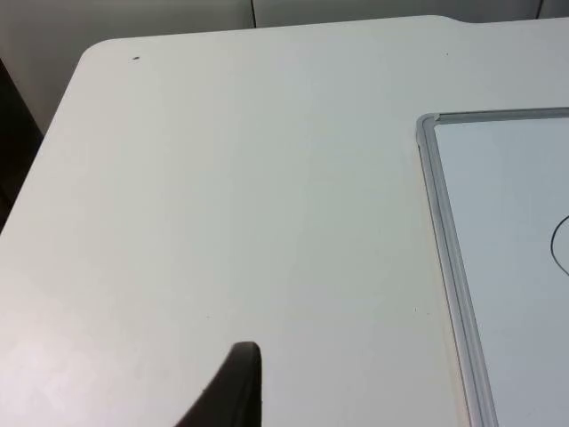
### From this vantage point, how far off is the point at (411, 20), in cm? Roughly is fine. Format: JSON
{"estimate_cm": 73}

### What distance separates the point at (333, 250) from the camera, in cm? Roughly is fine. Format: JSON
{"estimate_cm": 48}

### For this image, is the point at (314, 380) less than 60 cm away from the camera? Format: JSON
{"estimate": true}

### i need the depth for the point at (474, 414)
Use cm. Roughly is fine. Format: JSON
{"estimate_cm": 38}

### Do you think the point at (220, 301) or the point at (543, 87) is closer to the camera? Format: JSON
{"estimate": "point at (220, 301)"}

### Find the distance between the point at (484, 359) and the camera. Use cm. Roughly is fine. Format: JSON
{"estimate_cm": 40}

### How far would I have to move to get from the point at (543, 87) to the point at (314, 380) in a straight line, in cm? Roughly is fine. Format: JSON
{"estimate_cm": 43}

